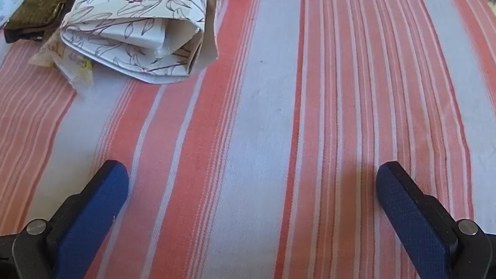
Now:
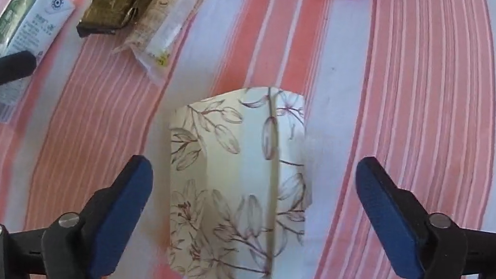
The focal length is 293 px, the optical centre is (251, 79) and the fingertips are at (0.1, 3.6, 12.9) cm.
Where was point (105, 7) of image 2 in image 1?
[34, 7]
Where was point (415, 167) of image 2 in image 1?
[374, 152]
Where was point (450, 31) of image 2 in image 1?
[386, 21]
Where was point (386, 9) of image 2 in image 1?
[316, 7]
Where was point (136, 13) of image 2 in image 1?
[63, 9]
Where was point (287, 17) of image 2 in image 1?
[211, 19]
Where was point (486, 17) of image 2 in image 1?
[423, 8]
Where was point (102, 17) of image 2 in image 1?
[29, 15]
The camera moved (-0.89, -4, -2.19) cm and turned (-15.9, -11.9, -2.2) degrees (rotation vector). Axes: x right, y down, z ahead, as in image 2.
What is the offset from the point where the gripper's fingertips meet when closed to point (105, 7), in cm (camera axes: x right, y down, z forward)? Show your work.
In image 1: (34, 7)
Lens distortion: too large to triangulate
Depth by eye: about 15.4 cm
Right of the camera: about -8.6 cm
Down from the camera: about -4.3 cm
Offset = (right, down, depth) - fingertips = (-8.6, -4.3, 15.4) - (0.1, 3.6, 12.9) = (-8.7, -7.9, 2.5) cm
If I closed now, would that point be between the fingertips? no
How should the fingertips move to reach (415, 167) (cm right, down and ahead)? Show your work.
In image 1: (374, 152)
Lens distortion: too large to triangulate
Depth by eye: about 12.2 cm
Right of the camera: about 8.0 cm
Down from the camera: about 4.3 cm
Offset = (right, down, depth) - fingertips = (8.0, 4.3, 12.2) - (0.1, 3.6, 12.9) = (7.9, 0.7, -0.7) cm
If I closed now, would that point be between the fingertips? no
